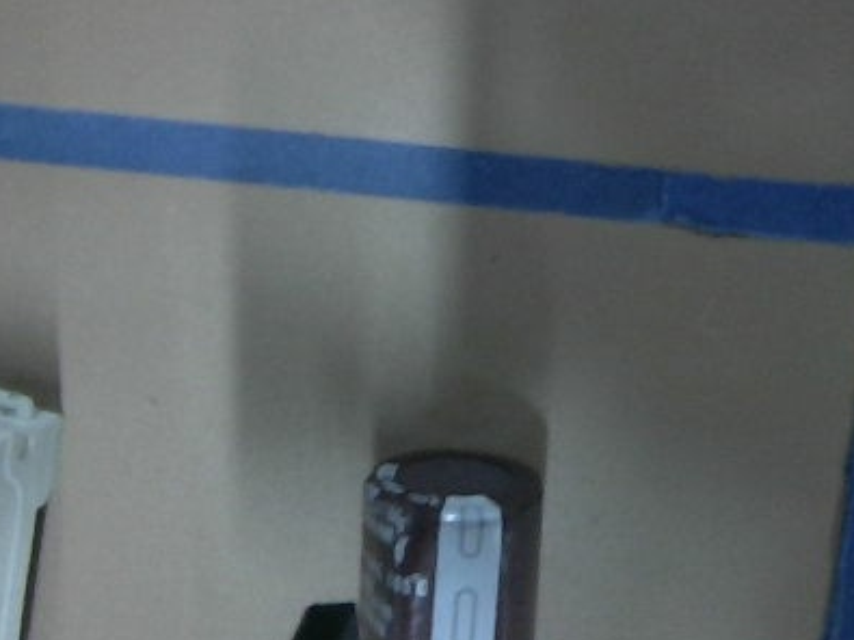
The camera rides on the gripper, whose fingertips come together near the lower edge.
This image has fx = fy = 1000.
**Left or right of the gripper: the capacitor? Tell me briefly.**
Hmm, left.

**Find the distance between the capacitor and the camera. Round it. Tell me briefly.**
Somewhere near 15cm.

